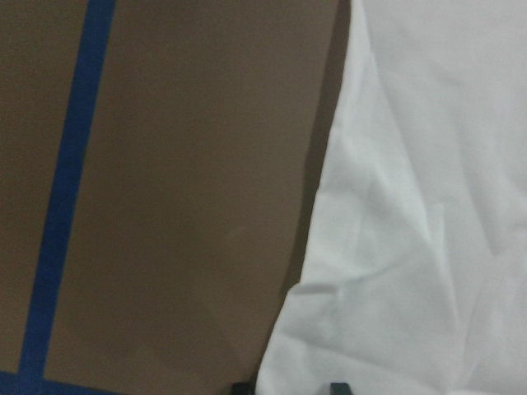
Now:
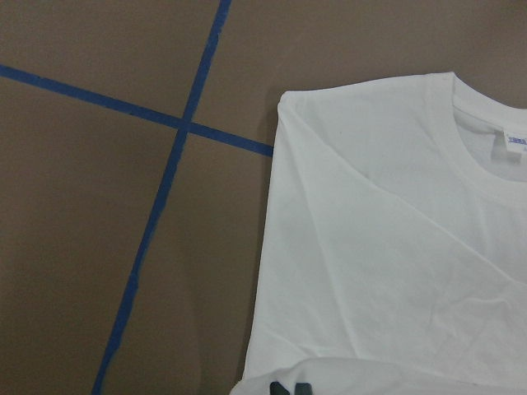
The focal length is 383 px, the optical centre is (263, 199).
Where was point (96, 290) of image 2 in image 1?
out of view
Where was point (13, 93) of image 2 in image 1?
out of view
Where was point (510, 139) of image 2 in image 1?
out of view
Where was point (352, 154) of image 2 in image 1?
out of view
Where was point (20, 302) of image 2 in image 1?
out of view
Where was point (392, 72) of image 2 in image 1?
out of view
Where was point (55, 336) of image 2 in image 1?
out of view
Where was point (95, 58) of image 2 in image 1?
out of view
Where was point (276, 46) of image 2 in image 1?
out of view
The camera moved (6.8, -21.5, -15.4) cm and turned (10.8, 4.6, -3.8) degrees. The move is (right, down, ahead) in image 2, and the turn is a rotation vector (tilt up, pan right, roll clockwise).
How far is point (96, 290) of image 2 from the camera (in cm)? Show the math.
Same point in image 1: out of view, so can't triangulate
Estimated depth: about 31.9 cm
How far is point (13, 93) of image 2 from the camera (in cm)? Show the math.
Same point in image 1: out of view, so can't triangulate
Estimated depth: about 33.2 cm
